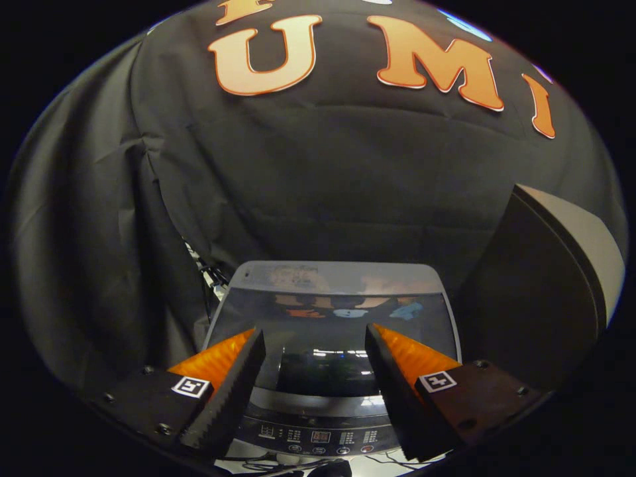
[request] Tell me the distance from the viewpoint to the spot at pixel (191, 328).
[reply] 30.0 in
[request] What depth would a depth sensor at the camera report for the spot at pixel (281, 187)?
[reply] 24.4 in
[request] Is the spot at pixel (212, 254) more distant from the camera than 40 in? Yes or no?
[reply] No
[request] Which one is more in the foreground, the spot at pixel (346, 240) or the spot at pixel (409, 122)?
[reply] The spot at pixel (409, 122)
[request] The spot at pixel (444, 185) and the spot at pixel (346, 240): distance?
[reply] 14.5 in
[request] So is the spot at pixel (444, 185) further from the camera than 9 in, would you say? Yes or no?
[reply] Yes
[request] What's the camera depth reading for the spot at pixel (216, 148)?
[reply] 22.2 in
